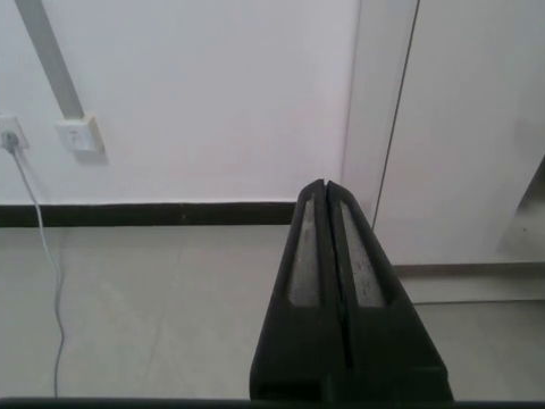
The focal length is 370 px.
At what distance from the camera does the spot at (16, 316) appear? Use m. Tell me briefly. 0.757m.
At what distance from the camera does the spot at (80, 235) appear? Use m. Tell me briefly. 0.906m.
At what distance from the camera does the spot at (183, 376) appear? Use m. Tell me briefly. 0.648m.
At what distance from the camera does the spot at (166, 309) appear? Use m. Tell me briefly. 0.753m.
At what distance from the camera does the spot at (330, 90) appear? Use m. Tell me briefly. 0.708m.
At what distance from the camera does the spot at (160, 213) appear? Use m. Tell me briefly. 0.887m.
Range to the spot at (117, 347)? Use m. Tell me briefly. Approximately 0.696m.
